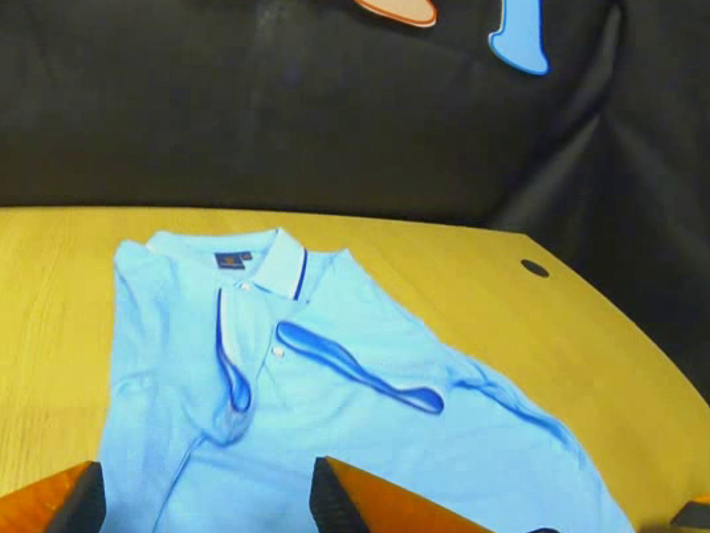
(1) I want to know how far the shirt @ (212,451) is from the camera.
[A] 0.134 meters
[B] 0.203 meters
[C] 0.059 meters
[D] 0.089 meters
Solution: [B]
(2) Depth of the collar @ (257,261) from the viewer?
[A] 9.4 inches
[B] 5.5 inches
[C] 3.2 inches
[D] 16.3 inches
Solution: [D]
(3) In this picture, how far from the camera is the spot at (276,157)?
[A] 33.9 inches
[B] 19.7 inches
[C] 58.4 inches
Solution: [B]
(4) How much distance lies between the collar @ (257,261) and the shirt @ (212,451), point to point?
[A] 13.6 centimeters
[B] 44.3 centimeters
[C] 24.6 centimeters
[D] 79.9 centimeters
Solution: [C]
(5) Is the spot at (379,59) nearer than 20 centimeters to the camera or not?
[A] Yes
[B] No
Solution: [B]
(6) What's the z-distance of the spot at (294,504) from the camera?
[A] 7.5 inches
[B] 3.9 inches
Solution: [A]
